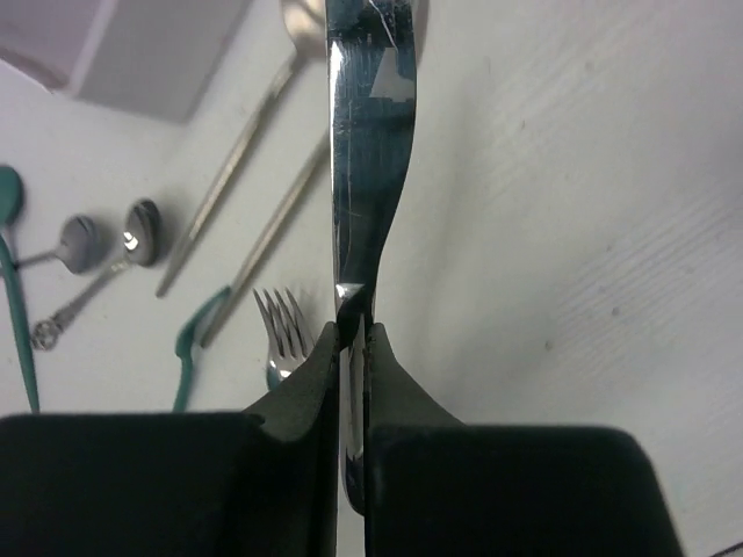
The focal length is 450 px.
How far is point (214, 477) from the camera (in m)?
0.04
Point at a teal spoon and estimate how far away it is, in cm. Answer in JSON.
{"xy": [12, 186], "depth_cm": 29.6}
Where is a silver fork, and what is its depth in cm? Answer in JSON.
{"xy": [290, 337], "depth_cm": 24.6}
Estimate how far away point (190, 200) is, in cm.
25.9
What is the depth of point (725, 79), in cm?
17.7
